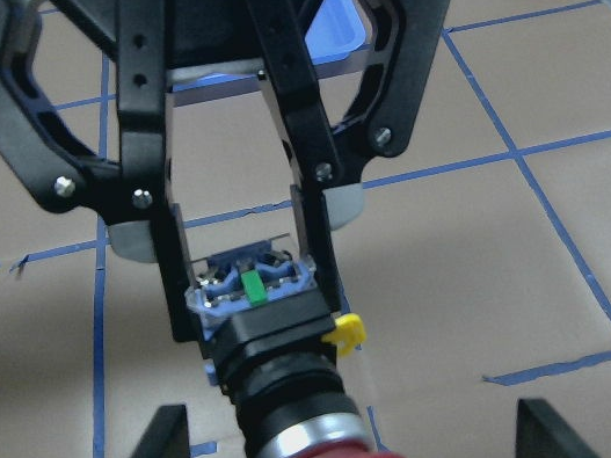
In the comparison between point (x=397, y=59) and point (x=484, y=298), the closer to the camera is point (x=397, y=59).
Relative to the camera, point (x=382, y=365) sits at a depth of 18.9 inches.
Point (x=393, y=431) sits 17.6 inches from the camera.
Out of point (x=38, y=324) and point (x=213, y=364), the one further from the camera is point (x=38, y=324).
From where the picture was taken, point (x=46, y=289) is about 21.6 inches away.
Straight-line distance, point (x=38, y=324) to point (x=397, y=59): 19.0 inches.
